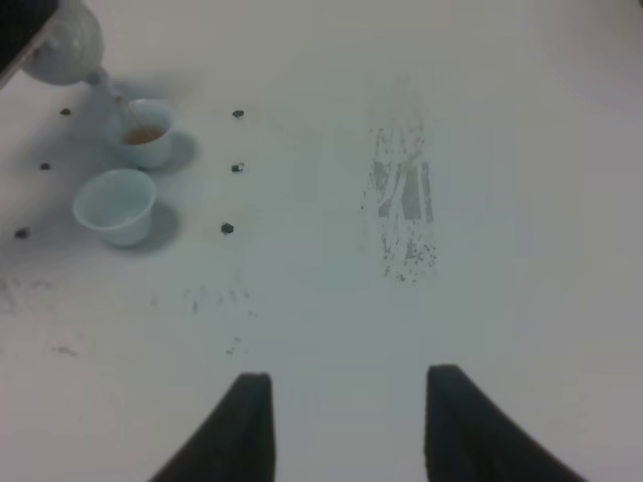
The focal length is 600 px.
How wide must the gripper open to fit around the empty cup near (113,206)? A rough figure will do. About 57 mm.
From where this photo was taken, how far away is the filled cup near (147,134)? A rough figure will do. Estimated at 505 mm.
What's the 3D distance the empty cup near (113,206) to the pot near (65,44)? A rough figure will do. approx 129 mm
